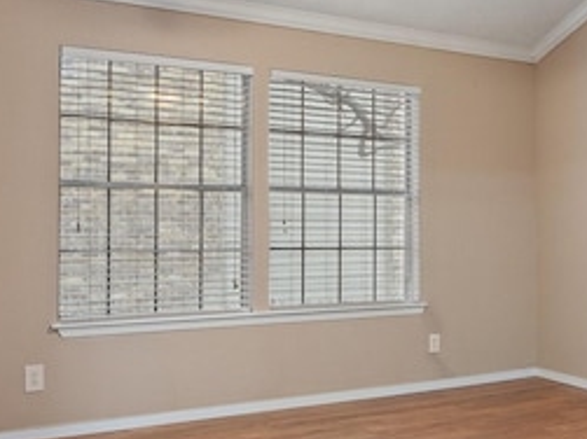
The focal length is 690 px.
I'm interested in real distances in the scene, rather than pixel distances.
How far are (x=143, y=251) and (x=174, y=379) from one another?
28.6 inches

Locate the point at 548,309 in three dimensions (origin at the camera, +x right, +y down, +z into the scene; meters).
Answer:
(1.84, 0.65, 4.77)

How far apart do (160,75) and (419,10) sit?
1659 mm

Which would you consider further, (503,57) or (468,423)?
(503,57)

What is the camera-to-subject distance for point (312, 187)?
4.30m

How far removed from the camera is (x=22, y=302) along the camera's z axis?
359cm

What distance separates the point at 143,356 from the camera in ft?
12.4

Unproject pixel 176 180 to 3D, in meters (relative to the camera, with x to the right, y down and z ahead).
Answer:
(-0.64, -0.21, 3.96)

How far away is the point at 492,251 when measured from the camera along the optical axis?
472 cm

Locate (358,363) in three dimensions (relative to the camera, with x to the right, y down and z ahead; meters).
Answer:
(0.43, 0.91, 4.30)

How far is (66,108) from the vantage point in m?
3.74

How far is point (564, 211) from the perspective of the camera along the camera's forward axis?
4.64 metres

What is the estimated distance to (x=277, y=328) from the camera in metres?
4.10

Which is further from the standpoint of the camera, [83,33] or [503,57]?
[503,57]

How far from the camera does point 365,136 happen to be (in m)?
4.47

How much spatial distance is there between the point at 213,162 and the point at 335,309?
45.6 inches

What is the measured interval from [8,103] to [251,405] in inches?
81.5

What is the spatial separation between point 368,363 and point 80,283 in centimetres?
179

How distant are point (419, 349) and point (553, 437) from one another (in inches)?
47.3

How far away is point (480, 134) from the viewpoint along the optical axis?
4.71 metres
